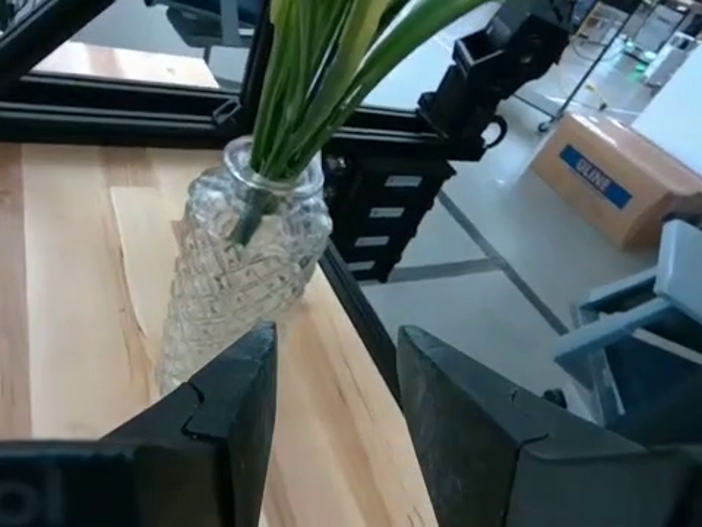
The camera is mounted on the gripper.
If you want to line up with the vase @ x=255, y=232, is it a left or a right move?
left
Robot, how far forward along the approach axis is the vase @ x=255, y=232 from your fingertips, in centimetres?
5.5 centimetres
